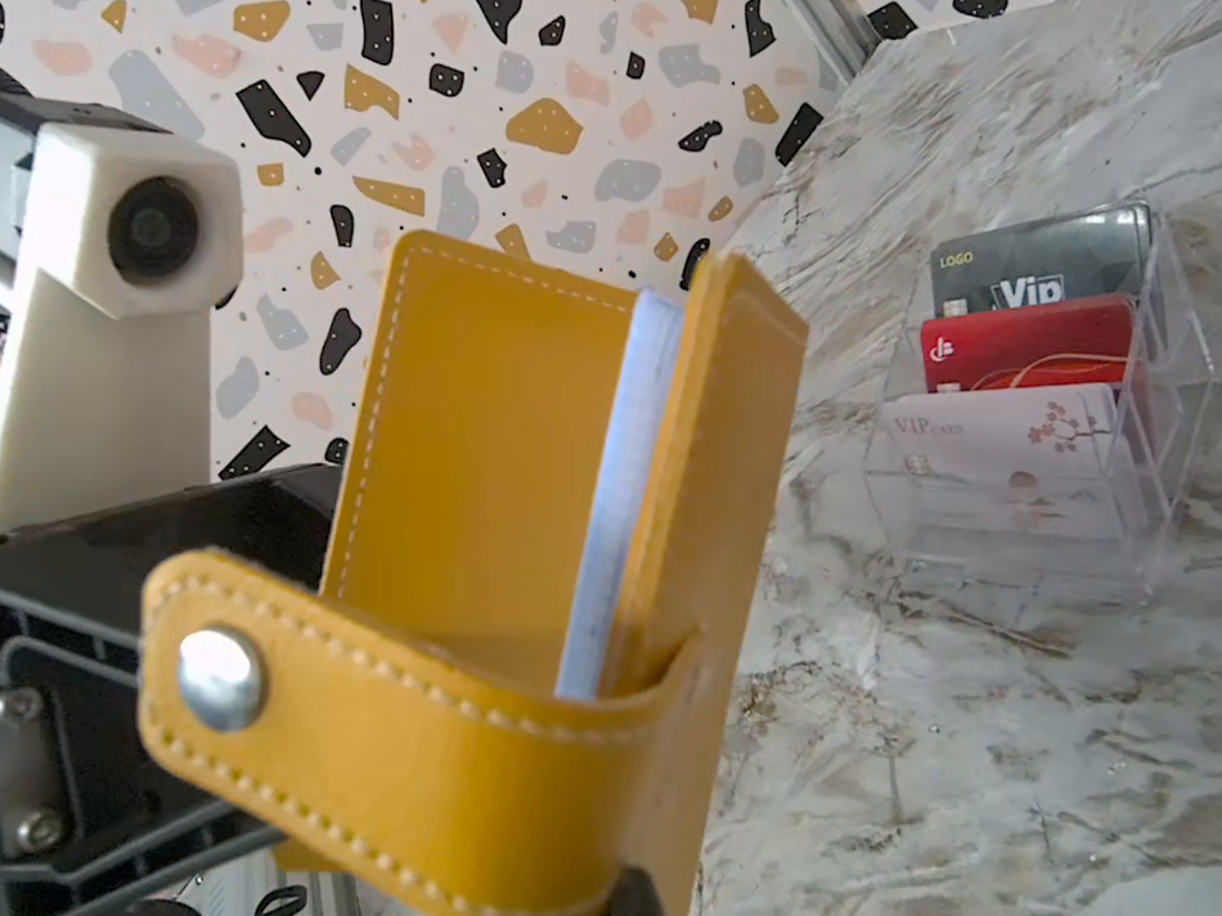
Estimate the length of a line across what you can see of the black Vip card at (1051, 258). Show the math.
Actual span ≈ 8.3 cm
Edge pixels: (931, 276), (1149, 244)
Span in pixels = √((1149 - 931)² + (276 - 244)²) = 220 px
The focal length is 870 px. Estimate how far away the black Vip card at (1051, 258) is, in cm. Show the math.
Depth = focal length · actual span / span in pixels = 870 · 8.3 / 220 = 32.8 cm
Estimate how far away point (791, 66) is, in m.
0.767
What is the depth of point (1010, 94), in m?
0.547
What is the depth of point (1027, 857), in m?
0.275
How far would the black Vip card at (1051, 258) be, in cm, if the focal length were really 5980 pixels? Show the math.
Depth = focal length · actual span / span in pixels = 5980 · 8.3 / 220 = 225.6 cm
